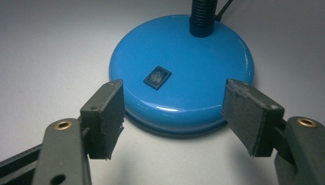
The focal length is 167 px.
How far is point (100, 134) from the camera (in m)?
0.07
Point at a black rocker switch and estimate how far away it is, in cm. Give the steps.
Position in the image: (157, 77)
Endpoints: (149, 86), (166, 69)
Apparent size = √((166 − 149)² + (86 − 69)²) = 24 px
Physical size ≈ 2.1 cm
Depth = focal length × physical size ÷ apparent size = 167 × 2.1 ÷ 24 = 14.6 cm
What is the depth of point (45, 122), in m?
0.15
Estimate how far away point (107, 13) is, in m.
0.24
